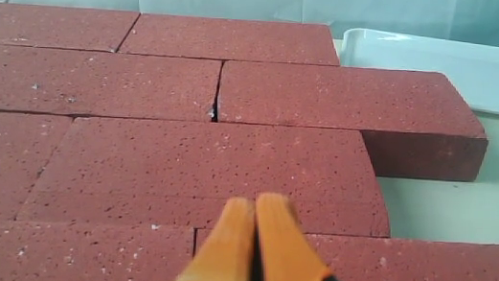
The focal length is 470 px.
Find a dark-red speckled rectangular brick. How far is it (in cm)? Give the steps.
Location: (128, 172)
Edge pixels: (46, 168), (377, 183)
Span in pixels = √((377 − 46)² + (183 − 168)²) = 331 px
True span ≈ 23.5 cm
Distance = focal length × true span ÷ span in pixels = 470 × 23.5 ÷ 331 = 33.4 cm
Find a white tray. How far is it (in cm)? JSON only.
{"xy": [498, 81], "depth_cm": 61.2}
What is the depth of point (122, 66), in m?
0.473
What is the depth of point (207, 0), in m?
0.723
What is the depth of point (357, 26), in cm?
72.8
